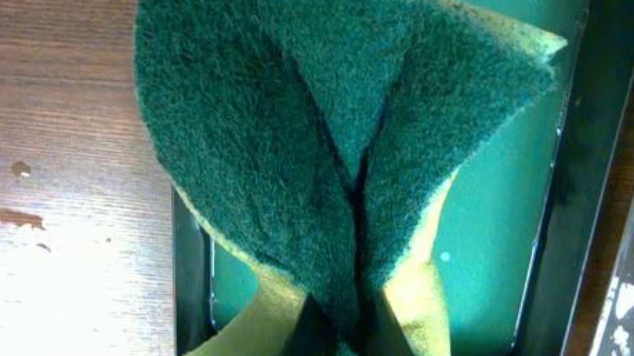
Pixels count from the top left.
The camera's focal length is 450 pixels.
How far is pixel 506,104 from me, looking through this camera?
7.5 cm.
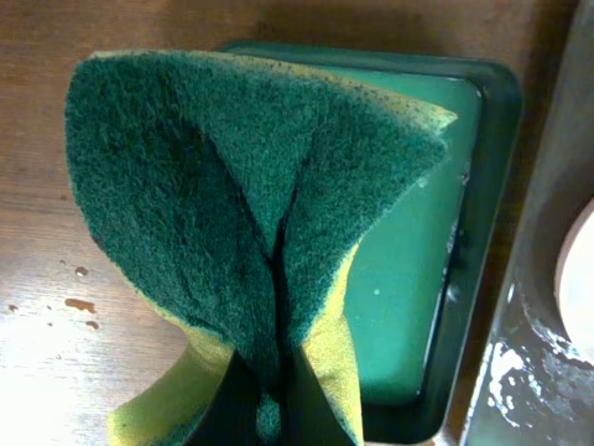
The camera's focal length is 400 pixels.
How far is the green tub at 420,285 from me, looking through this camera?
30.8 cm.
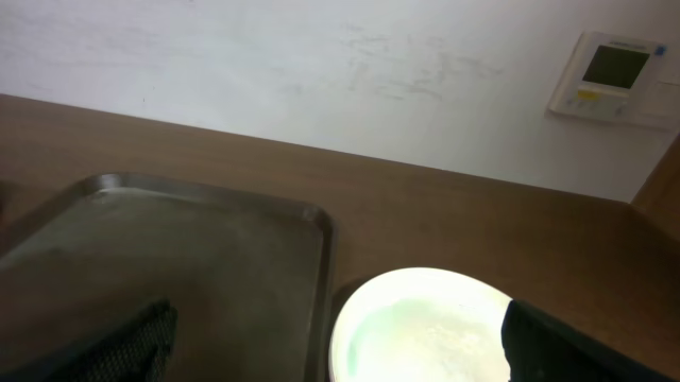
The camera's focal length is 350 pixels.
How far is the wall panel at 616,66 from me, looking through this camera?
51.6 cm.
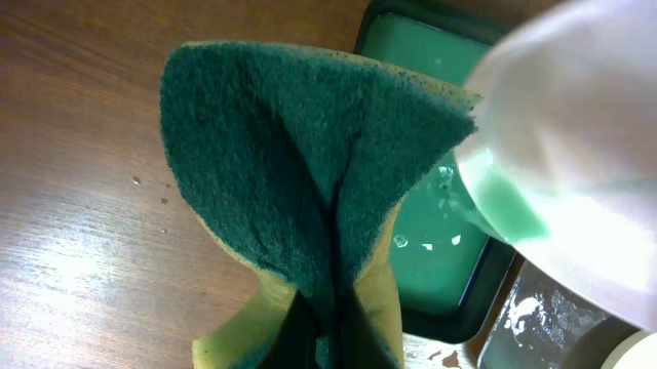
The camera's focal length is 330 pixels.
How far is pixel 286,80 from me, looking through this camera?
8.2 cm.
